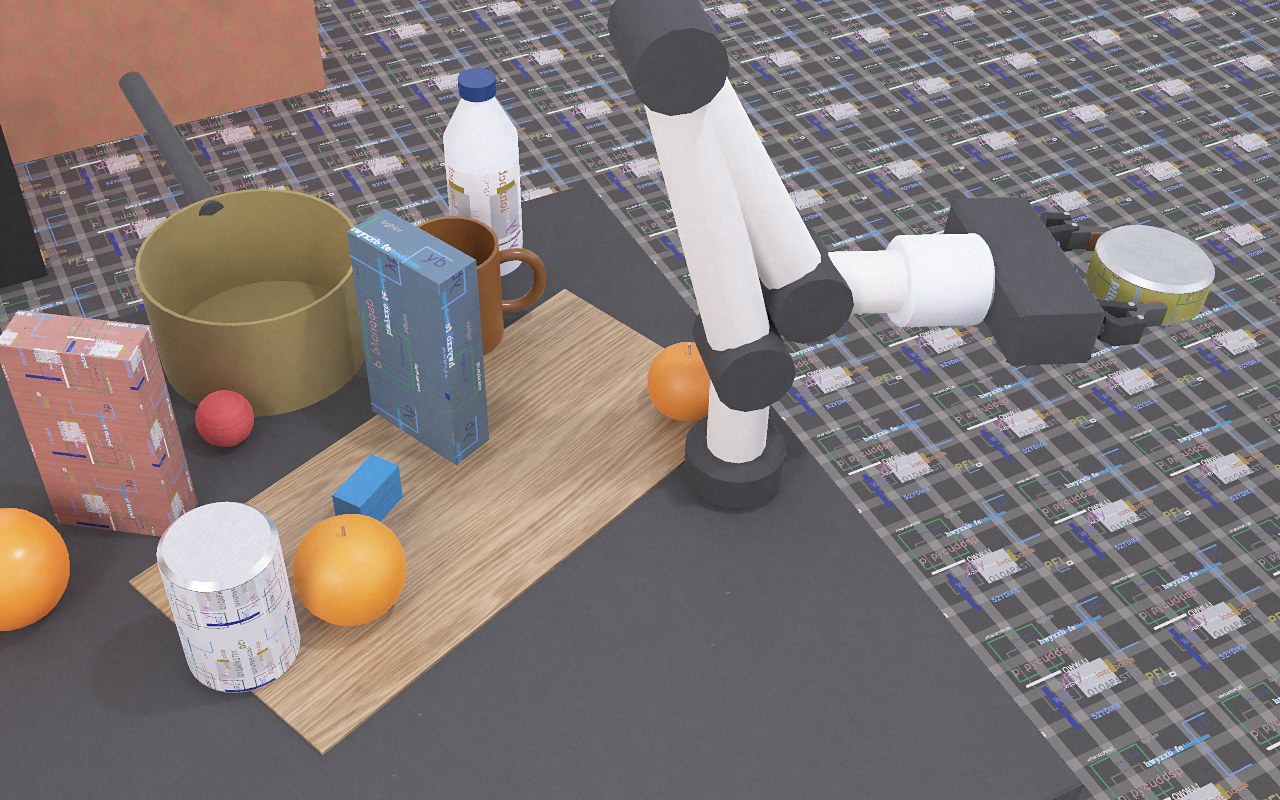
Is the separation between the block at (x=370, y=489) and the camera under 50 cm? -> No.
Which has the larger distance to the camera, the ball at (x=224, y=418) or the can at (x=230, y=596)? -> The ball.
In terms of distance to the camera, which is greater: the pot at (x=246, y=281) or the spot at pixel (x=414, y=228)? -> The pot at (x=246, y=281).
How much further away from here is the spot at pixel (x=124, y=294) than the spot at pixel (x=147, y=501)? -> 161.1 cm.
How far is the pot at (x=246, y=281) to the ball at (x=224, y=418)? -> 19.9 cm.
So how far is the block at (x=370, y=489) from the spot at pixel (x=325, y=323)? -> 14.9 cm.
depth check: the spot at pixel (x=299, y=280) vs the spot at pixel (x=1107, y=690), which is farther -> The spot at pixel (x=1107, y=690).
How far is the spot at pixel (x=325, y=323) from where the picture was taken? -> 118.0 cm.
